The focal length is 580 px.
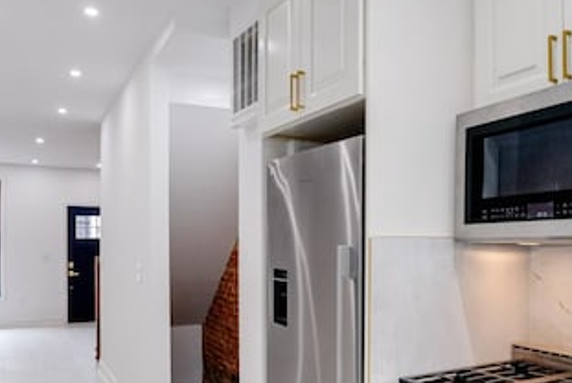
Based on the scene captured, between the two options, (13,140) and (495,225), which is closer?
(495,225)

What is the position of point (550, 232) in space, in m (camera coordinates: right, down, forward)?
(0.75, 0.12, 1.58)

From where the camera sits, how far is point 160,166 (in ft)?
13.8

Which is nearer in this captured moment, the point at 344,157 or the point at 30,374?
the point at 344,157

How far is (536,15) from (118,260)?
4487mm

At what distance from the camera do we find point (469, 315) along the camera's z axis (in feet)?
6.49

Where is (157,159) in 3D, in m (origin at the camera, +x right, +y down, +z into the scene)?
(-0.88, -0.21, 4.19)

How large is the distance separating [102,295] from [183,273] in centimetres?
150

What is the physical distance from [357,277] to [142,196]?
2881mm

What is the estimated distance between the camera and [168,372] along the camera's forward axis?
13.3 ft

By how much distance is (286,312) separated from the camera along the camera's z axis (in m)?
2.34

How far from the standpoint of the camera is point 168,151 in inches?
169

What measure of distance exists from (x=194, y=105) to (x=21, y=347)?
5.16m

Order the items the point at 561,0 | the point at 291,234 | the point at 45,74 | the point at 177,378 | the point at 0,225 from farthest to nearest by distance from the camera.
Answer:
1. the point at 0,225
2. the point at 177,378
3. the point at 45,74
4. the point at 291,234
5. the point at 561,0

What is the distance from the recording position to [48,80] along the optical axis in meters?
5.13

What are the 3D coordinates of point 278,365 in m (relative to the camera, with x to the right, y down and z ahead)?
(-0.03, 0.73, 2.38)

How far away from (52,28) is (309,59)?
238 centimetres

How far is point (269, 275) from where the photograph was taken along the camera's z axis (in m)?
2.52

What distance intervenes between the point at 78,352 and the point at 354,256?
656 cm

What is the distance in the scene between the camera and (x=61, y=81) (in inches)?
204

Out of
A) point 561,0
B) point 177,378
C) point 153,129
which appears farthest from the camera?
point 177,378

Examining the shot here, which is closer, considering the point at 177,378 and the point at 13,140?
the point at 177,378

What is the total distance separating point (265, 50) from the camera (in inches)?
103
